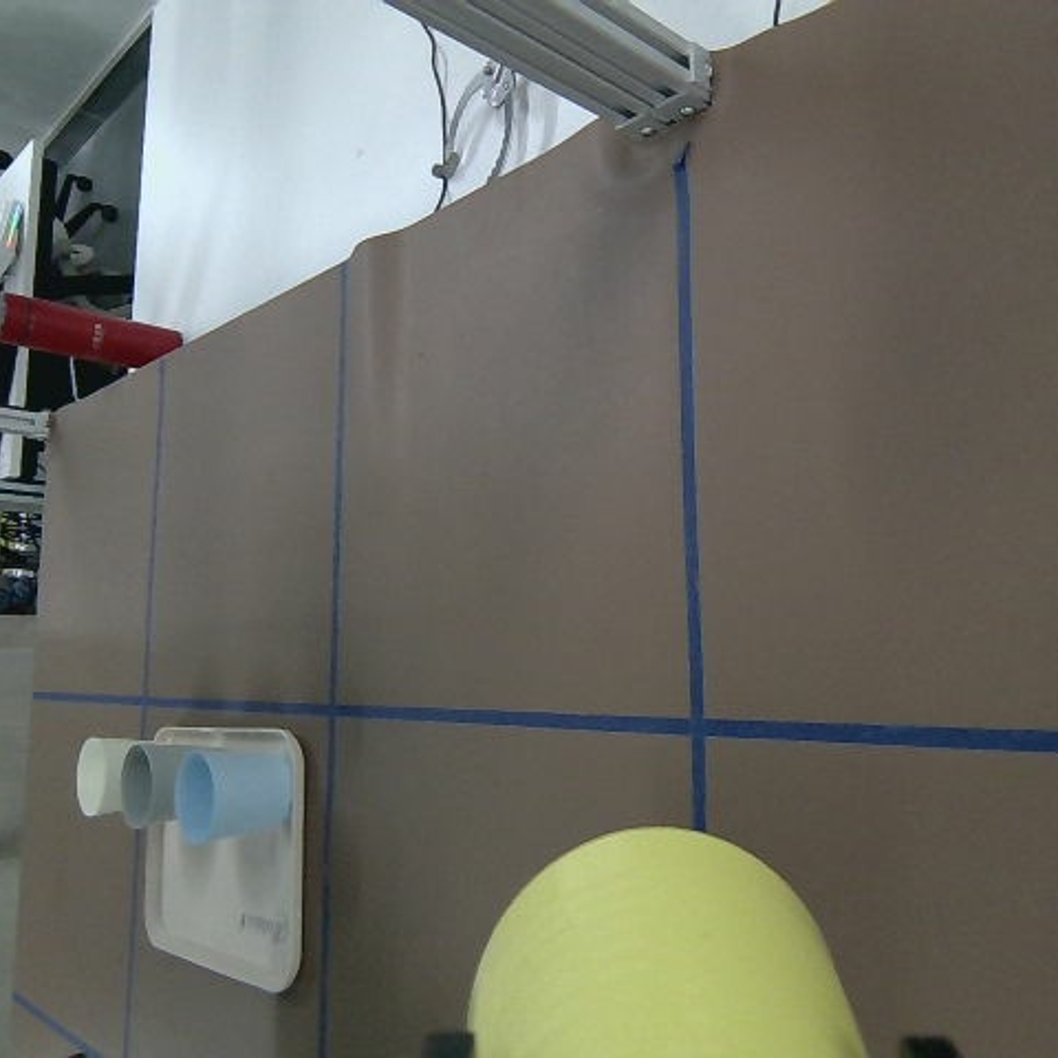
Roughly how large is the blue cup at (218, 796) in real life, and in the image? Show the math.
Real size ≈ 9.6 cm
Edges: (177, 796), (292, 796)
Size in the image = 292 − 177 = 115 px
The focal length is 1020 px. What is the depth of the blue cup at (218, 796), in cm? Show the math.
Distance from the camera = focal length × real size / size in the image = 1020 × 9.6 / 115 = 85.1 cm
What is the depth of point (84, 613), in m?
1.304
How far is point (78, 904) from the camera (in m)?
1.228
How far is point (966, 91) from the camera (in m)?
0.504
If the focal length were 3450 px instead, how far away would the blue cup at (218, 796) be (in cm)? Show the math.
Distance from the camera = focal length × real size / size in the image = 3450 × 9.6 / 115 = 288.0 cm
